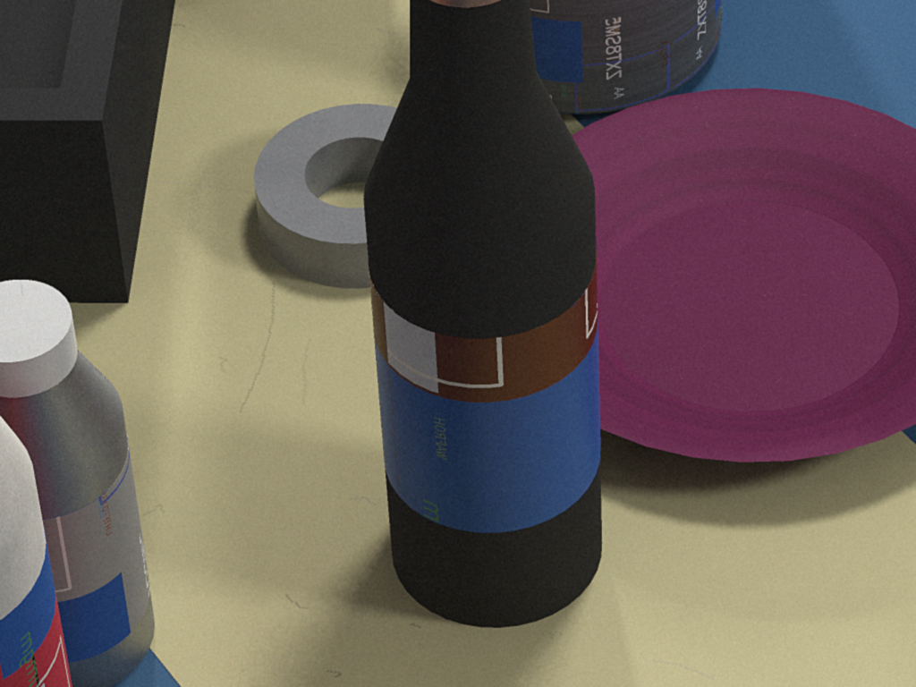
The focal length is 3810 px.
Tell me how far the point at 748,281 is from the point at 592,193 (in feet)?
0.58

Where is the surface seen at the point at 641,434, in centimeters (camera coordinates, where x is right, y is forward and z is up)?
(5.2, 108.7, -2.6)

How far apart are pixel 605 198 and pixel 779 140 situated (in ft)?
0.19

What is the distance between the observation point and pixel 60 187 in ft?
3.70

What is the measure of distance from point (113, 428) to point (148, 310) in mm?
159

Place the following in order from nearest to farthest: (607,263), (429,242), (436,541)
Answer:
(429,242) < (436,541) < (607,263)

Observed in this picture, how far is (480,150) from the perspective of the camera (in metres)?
0.95

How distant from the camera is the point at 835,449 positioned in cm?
107.9

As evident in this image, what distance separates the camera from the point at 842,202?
1.17 m

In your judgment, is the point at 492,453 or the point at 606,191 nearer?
the point at 492,453

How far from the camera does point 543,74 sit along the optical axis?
3.920ft

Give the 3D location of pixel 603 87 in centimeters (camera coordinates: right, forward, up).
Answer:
(4.6, 119.6, 8.0)

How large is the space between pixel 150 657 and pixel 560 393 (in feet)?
0.48

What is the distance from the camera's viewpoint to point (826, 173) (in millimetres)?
1174

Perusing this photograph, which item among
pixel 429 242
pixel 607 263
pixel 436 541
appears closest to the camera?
pixel 429 242

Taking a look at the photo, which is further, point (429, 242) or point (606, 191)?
point (606, 191)

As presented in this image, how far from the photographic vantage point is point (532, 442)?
3.324ft

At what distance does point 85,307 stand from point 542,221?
0.781 feet

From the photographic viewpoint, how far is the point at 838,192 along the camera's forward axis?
1170 millimetres

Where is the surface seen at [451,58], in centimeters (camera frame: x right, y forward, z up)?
(-0.2, 93.4, 7.0)

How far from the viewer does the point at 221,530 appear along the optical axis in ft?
3.59

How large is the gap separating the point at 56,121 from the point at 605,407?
180 mm

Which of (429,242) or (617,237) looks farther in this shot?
(617,237)
